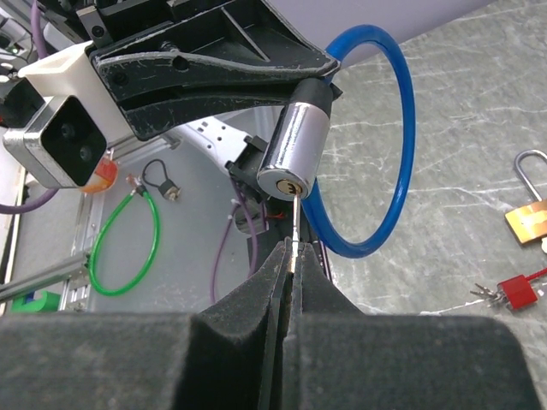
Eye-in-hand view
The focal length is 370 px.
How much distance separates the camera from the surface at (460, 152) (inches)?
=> Approximately 21.4 in.
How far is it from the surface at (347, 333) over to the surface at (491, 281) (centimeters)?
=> The distance is about 50.4 cm.
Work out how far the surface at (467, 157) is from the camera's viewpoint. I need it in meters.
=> 0.535 m from the camera.
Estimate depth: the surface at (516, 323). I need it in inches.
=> It's roughly 16.3 in from the lens.
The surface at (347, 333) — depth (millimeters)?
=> Approximately 32 mm.
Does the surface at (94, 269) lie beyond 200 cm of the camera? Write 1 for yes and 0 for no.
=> 0
